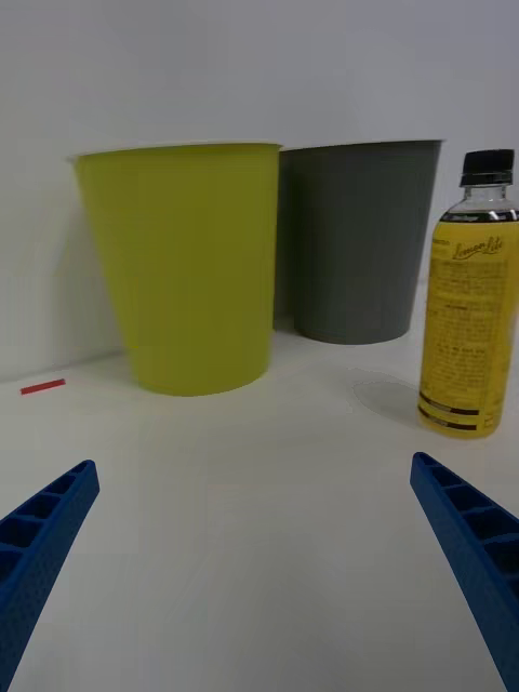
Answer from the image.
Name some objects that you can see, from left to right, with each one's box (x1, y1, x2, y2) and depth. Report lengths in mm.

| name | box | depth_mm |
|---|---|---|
| red strip | [21, 378, 66, 395] | 485 |
| yellow-green bin | [74, 143, 279, 396] | 362 |
| dark gray bin | [278, 141, 441, 344] | 468 |
| yellow beverage bottle | [418, 149, 519, 438] | 295 |

